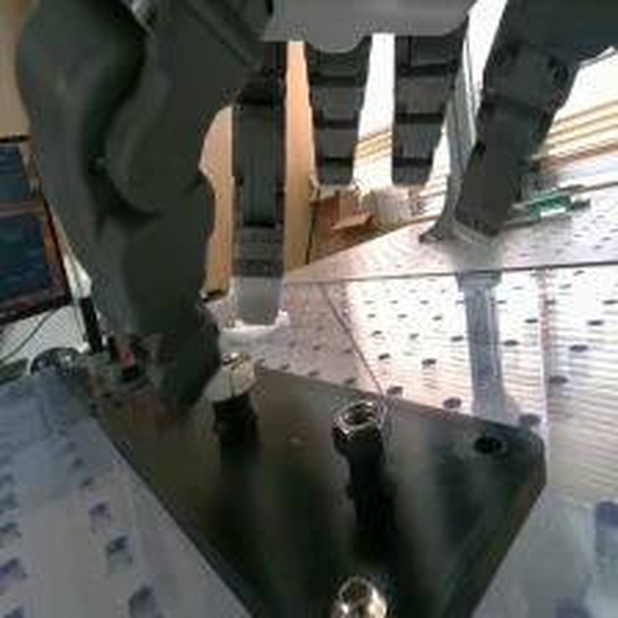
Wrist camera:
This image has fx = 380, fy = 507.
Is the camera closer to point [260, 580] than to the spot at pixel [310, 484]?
yes
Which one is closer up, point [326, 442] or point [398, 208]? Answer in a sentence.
Of point [326, 442] and point [398, 208], the lower depth value goes to point [326, 442].
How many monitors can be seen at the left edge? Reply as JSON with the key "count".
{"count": 1}
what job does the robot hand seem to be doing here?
Handling nuts on bolts
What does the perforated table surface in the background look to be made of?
It looks like shiny bare metal.
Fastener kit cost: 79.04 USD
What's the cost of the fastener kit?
The fastener kit costs 79.04 USD.
